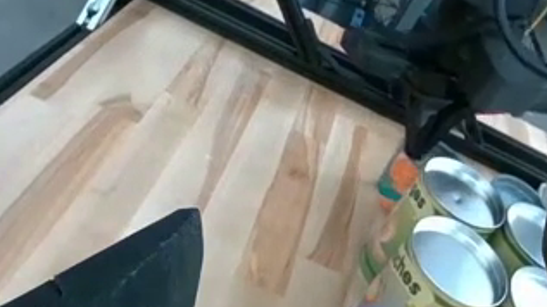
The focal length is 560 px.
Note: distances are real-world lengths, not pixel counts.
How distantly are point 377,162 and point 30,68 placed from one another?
355 mm

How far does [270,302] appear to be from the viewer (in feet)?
1.408

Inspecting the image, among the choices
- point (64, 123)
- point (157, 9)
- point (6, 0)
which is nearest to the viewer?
point (64, 123)

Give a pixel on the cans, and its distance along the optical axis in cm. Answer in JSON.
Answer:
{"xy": [458, 287], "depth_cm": 31.8}

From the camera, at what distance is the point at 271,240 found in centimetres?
47.7

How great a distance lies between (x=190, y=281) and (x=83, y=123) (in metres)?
0.425

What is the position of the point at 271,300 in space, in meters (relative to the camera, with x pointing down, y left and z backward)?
(0.112, 0.000, -0.431)

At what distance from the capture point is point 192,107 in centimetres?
56.9

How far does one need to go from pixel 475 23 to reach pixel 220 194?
25.3 centimetres

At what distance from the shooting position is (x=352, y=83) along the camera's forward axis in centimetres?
69.2

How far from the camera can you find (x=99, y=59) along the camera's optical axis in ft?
1.870

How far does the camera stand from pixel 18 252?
388 mm

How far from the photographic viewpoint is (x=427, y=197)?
372mm

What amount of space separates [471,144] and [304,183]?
0.905 ft

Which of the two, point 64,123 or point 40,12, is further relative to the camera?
point 40,12

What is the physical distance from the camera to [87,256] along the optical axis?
0.405 m

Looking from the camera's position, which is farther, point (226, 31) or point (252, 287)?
point (226, 31)

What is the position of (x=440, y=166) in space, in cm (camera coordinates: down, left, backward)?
(0.9, -12.2, -39.8)
